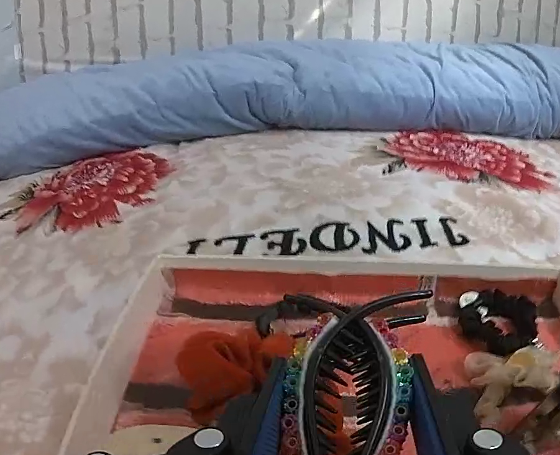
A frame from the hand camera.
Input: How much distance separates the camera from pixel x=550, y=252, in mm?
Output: 318mm, roughly.
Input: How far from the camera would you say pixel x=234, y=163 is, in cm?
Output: The depth is 54.8cm.
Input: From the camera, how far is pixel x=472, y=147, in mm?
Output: It's about 600mm away.
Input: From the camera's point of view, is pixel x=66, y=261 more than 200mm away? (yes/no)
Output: Yes.
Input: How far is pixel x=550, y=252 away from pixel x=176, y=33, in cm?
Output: Roughly 101.8cm in a straight line.
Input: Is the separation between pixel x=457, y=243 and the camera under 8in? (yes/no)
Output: No.
